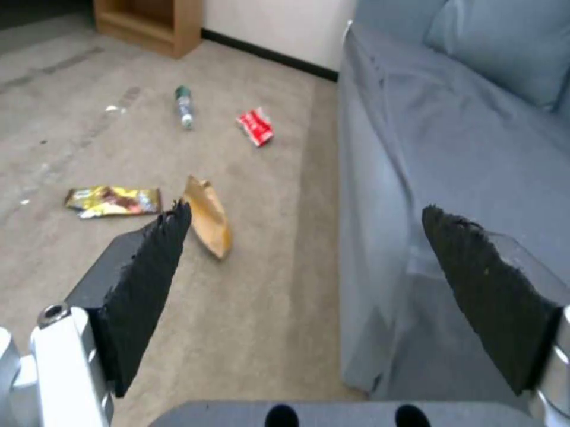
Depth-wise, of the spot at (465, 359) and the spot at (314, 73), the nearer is the spot at (465, 359).
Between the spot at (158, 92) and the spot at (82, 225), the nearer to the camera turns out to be the spot at (82, 225).
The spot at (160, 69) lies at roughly 126.7 centimetres from the camera.
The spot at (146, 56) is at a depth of 132.3 centimetres.
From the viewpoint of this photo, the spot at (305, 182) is 93.7 centimetres away.
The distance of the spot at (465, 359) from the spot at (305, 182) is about 65.7 centimetres.
